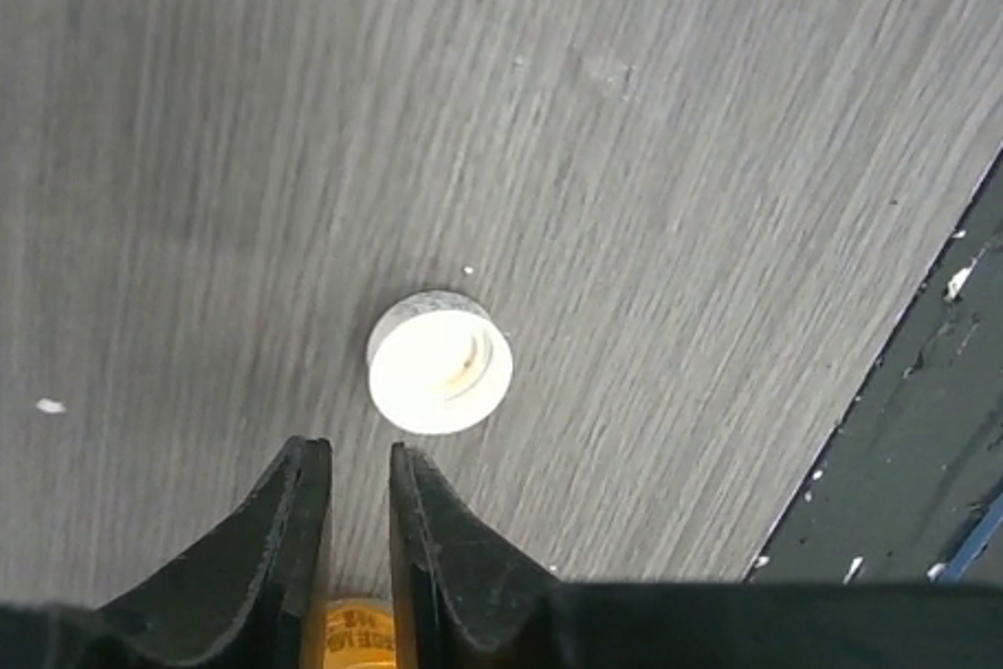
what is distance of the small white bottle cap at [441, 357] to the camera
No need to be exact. 7 inches
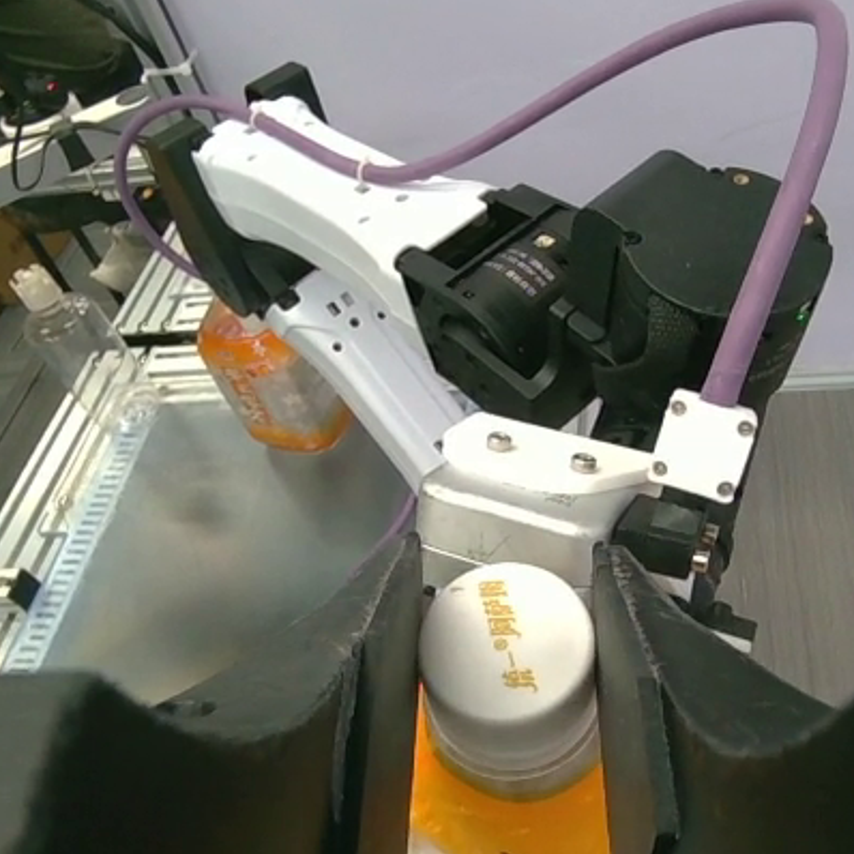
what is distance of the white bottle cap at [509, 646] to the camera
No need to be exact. 5 inches
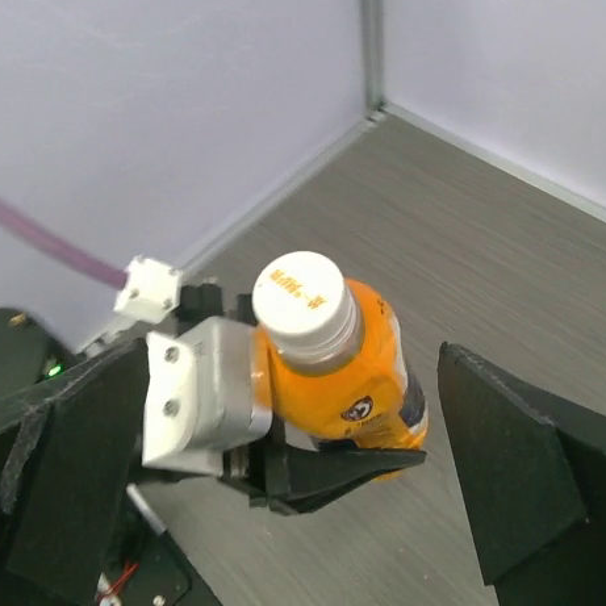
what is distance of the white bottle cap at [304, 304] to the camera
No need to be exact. 6 inches
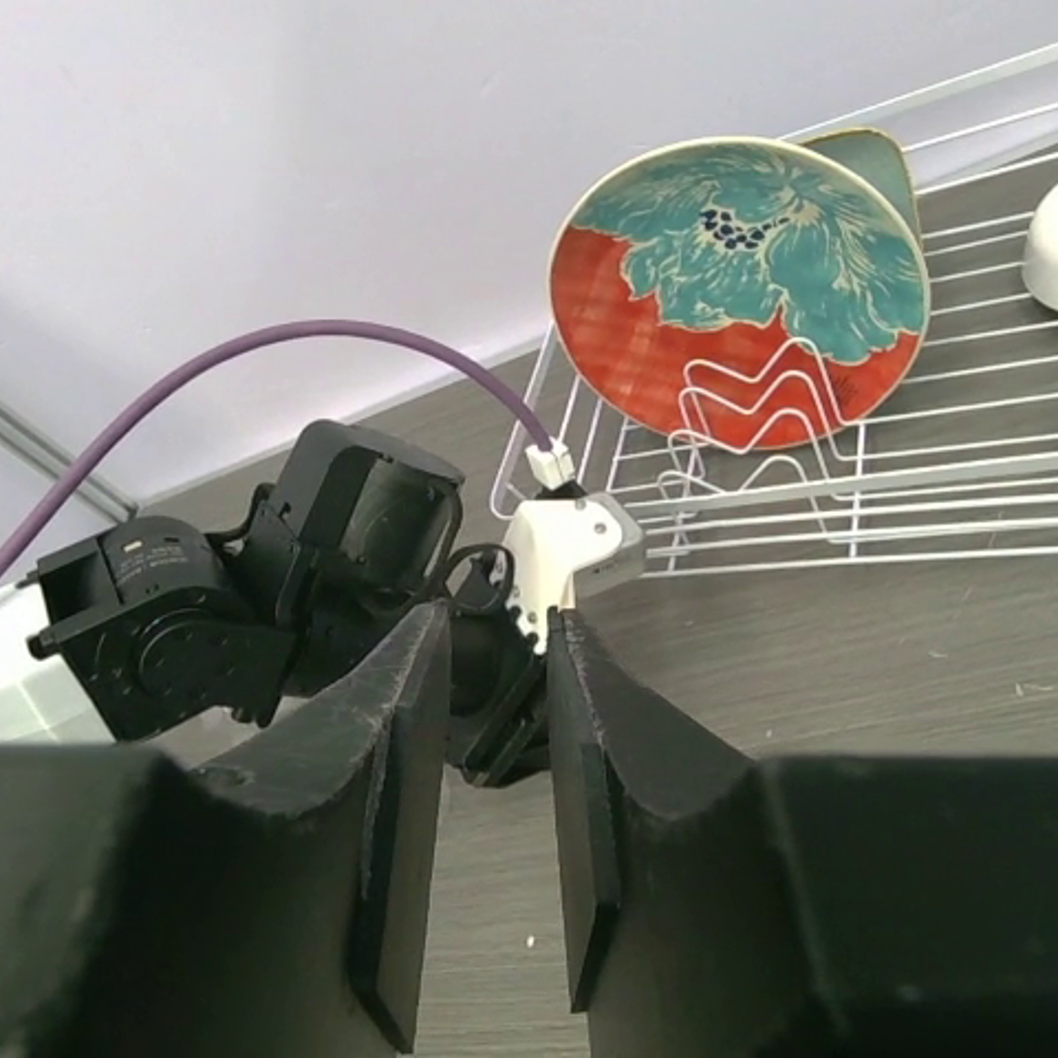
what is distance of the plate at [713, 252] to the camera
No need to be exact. 19 inches
